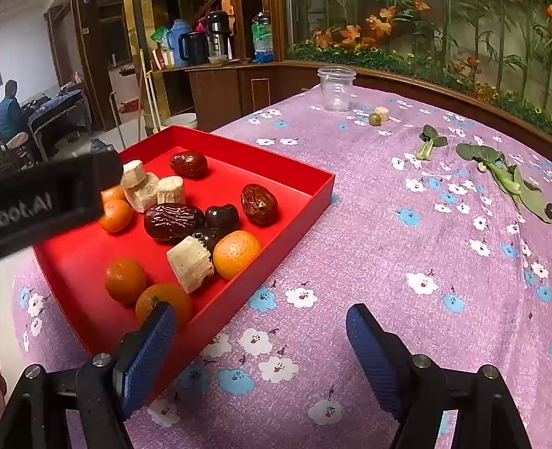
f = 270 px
Q: Say how far pixel (291, 138) is from the pale chunk near (383, 113). Answer in inches. Format: JSON
A: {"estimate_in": 8.2}
Q: What's the distance from my viewpoint to pixel (293, 221)? Answer in inches. Format: JSON
A: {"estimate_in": 7.5}
Q: Is pixel (121, 82) set back farther from the camera than the pale chunk near (383, 113)? Format: JSON
A: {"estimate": true}
Q: What's farther from the viewpoint: pixel (55, 122) or pixel (291, 138)? Format: JSON
A: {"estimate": "pixel (55, 122)"}
Q: Give me the depth of pixel (336, 397). Answer in inches. Format: JSON
A: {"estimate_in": 4.9}
Q: Pixel (332, 31) — depth? Answer in inches. Format: JSON
A: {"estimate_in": 44.0}
Q: Say the depth of pixel (266, 276). Answer in inches. Format: JSON
A: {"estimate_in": 7.4}
Q: Let me check the distance from pixel (121, 82) to pixel (293, 221). Answer in inches. Format: JSON
A: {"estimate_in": 180.9}
